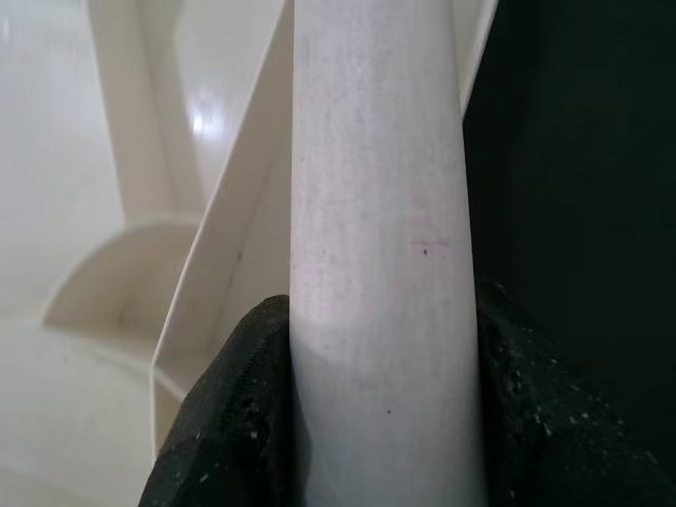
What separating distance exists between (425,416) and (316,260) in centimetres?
3.1

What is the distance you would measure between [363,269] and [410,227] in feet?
0.036

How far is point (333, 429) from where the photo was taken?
0.228 ft

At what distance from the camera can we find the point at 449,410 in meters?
0.069

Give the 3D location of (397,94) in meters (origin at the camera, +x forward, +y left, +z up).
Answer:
(0.078, -0.012, 0.028)

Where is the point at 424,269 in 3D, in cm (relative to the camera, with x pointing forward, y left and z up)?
(7.1, -1.5, -0.4)

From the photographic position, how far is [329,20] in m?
0.084

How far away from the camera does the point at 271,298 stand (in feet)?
0.318

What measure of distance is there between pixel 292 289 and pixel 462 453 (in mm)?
40

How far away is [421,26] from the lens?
0.083 m

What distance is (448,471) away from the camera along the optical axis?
0.223 feet

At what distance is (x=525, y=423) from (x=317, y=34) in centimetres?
7.8

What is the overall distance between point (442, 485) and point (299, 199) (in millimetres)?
55

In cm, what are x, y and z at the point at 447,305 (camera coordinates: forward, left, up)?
(7.2, -1.9, -1.0)

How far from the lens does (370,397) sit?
67mm

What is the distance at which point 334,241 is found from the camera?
0.074 metres

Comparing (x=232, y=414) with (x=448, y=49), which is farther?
(x=448, y=49)

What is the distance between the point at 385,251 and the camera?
71 millimetres
